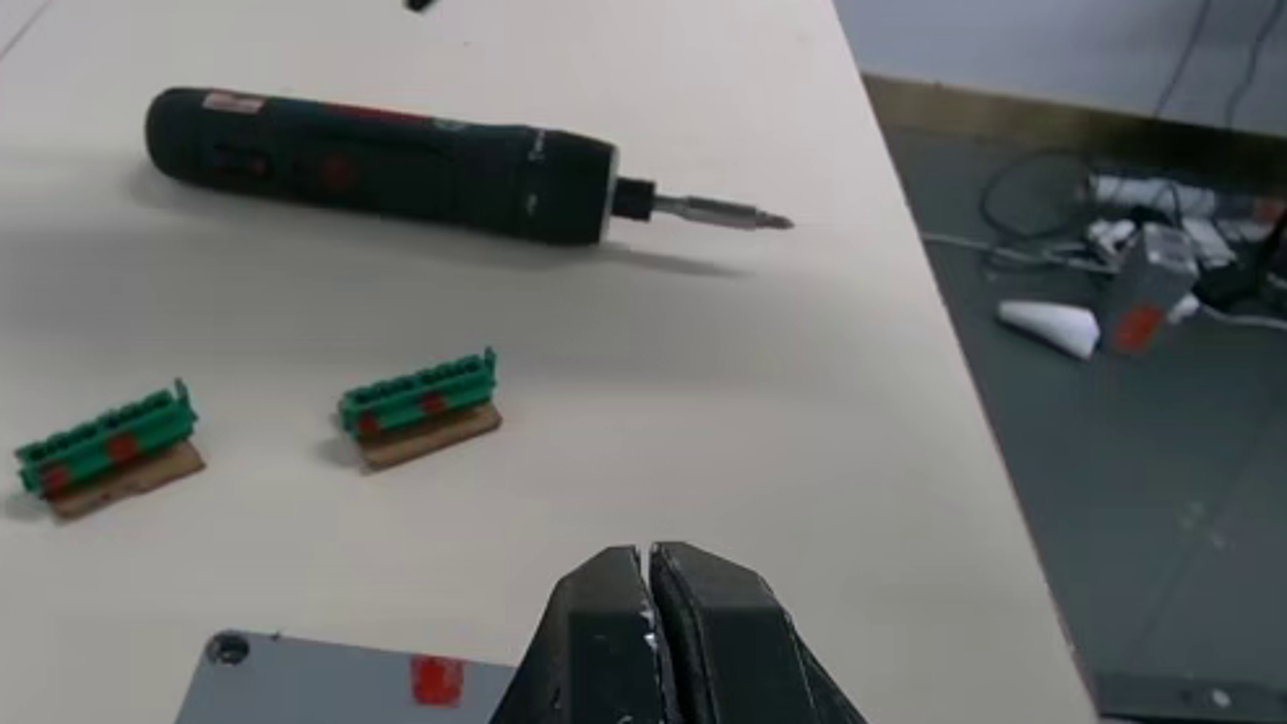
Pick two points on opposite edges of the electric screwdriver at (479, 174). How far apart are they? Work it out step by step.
Physical size ≈ 21.9 cm
Endpoints: (146, 120), (791, 225)
Size in the image = √((791 - 146)² + (225 - 120)²) = 653 px
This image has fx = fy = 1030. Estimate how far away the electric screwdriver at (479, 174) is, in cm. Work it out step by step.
Depth = focal length · physical size / size in the image = 1030 · 21.9 / 653 = 34.5 cm
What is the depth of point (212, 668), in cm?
16.9
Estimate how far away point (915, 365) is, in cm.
32.6
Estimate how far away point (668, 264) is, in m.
0.353
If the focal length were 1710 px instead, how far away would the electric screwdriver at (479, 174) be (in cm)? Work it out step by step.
Depth = focal length · physical size / size in the image = 1710 · 21.9 / 653 = 57.3 cm
